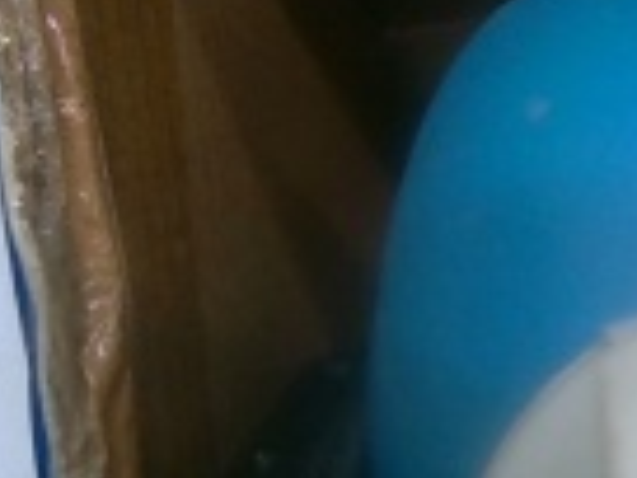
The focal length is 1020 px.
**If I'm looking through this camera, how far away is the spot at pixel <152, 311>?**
9.4 centimeters

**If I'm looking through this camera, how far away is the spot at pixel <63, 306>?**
8.5 centimeters

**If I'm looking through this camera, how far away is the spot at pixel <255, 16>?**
12.1 centimeters

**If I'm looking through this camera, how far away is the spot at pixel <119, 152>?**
9.2 centimeters

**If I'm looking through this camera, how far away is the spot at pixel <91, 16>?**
9.2 centimeters

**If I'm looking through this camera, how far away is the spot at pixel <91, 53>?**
9.0 centimeters

